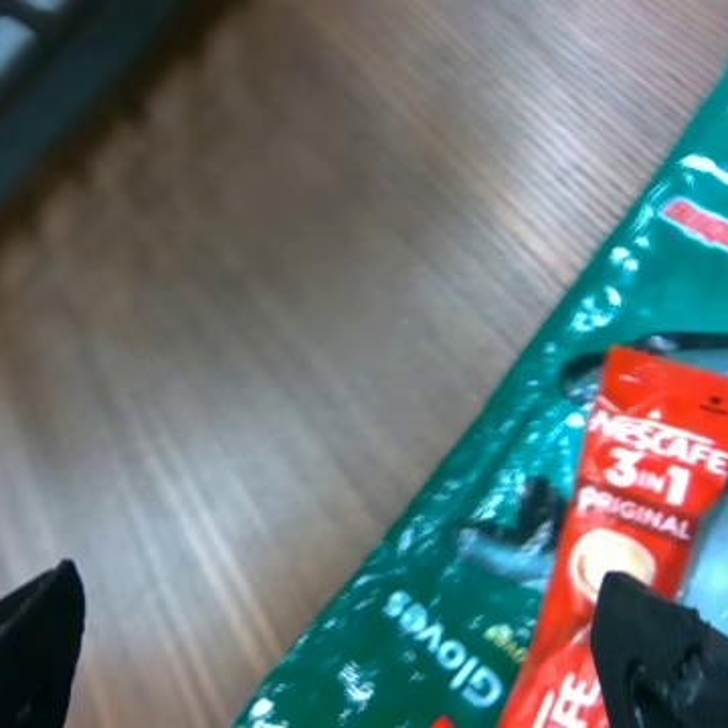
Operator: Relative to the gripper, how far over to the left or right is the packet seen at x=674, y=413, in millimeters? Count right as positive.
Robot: +82
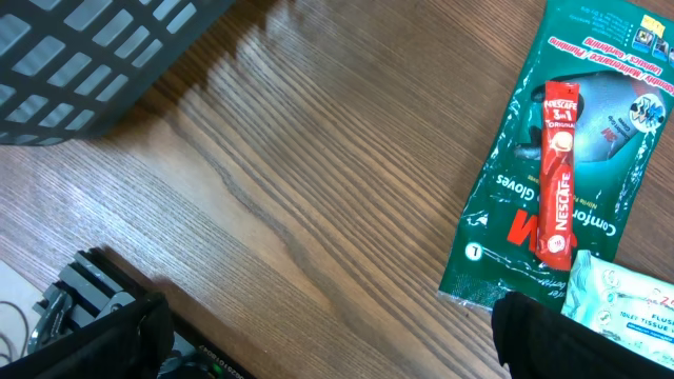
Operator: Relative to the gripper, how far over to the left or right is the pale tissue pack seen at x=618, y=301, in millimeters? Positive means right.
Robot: +221
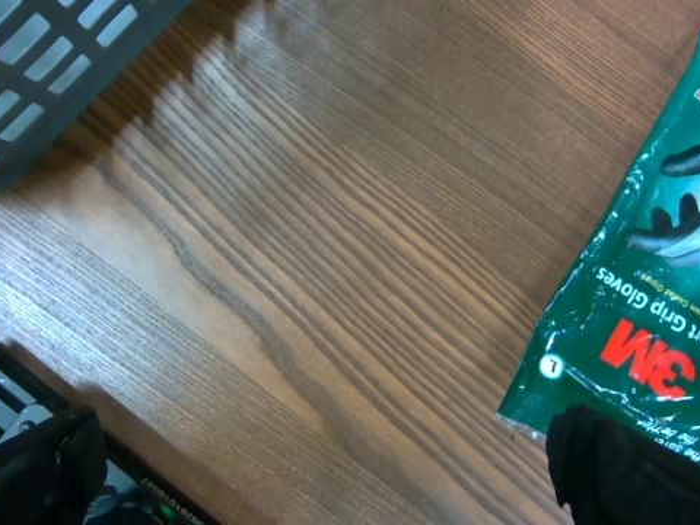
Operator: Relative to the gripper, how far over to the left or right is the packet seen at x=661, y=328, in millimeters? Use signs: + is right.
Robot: +200
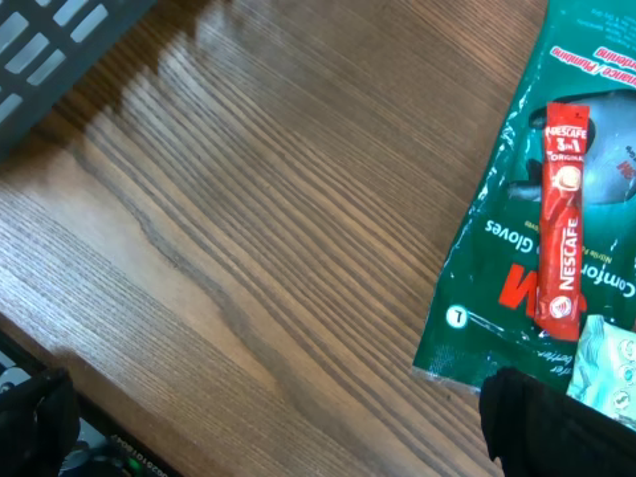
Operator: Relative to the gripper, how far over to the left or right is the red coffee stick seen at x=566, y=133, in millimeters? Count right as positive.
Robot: +185
